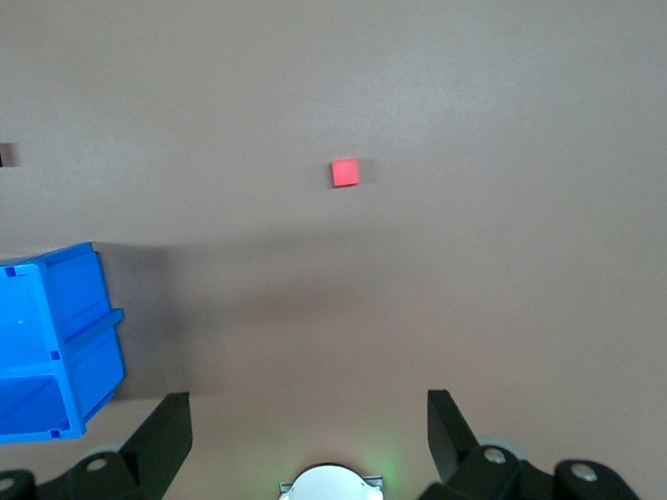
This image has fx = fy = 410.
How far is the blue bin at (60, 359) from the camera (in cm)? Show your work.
Physical size ≈ 25.5 cm
Edges: (62, 250), (62, 438)
Size in pixels = 438 − 250 = 188 px
Depth = focal length × physical size / size in pixels = 410 × 25.5 / 188 = 55.6 cm
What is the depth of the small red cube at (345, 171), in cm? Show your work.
Physical size ≈ 3.6 cm
Edges: (344, 160), (347, 186)
Size in pixels = √((347 − 344)² + (186 − 160)²) = 26 px
Depth = focal length × physical size / size in pixels = 410 × 3.6 / 26 = 56.8 cm
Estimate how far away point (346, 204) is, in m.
0.610
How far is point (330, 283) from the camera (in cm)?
63.8
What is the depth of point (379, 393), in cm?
67.6
